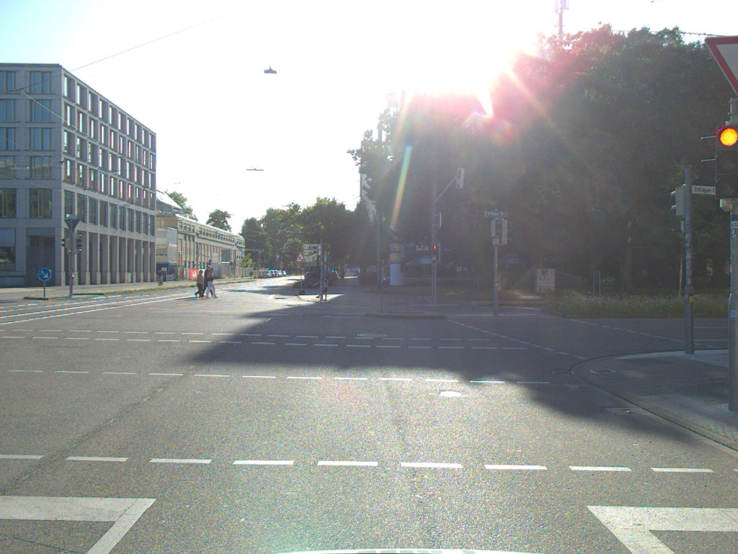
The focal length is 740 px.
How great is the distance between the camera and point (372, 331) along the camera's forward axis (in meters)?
19.8

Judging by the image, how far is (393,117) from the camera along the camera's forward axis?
51.1 m

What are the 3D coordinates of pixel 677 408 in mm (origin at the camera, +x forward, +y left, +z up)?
(9087, -3782, -1529)

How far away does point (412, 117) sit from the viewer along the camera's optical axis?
49733mm

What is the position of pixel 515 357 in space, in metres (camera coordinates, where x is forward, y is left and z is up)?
(14.55, -2.87, -1.50)

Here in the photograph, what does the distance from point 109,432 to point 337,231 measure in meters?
69.4

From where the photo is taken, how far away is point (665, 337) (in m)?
18.5

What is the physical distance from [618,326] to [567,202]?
2245 cm

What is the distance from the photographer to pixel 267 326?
20.8 m

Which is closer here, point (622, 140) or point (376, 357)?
point (376, 357)

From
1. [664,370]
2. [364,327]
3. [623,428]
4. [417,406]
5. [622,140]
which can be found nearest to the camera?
[623,428]

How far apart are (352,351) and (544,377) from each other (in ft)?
14.8

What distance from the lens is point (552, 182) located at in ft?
136

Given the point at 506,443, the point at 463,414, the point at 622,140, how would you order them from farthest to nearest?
the point at 622,140, the point at 463,414, the point at 506,443

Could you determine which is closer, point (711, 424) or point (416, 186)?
point (711, 424)

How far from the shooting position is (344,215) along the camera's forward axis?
7618 cm

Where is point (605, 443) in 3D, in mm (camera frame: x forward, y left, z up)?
(7241, -2303, -1545)

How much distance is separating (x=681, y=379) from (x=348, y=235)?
65410 millimetres

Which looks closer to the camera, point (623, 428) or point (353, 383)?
point (623, 428)

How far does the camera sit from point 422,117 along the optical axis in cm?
4923

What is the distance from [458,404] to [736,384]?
4082mm

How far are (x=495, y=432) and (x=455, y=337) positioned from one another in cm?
1069

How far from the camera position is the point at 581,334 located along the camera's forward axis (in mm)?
19028
